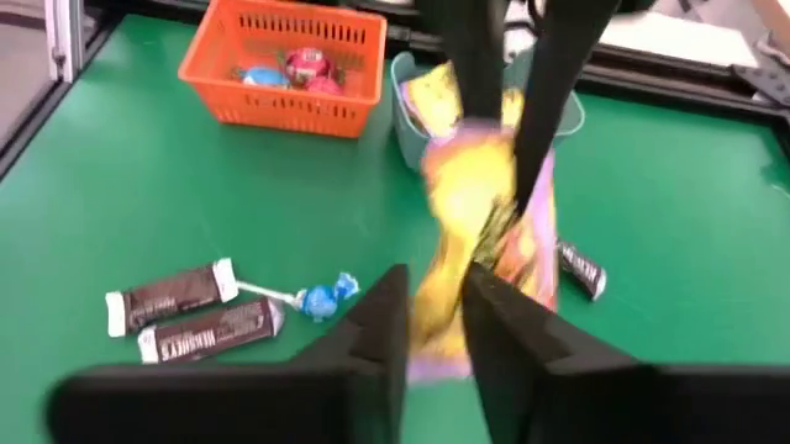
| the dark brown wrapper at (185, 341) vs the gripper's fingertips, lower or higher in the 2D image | lower |
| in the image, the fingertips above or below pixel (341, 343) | above |
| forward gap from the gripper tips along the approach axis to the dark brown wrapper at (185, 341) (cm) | 11.1 |
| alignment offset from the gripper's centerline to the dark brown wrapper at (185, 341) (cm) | 13.9 left, 10.1 down |
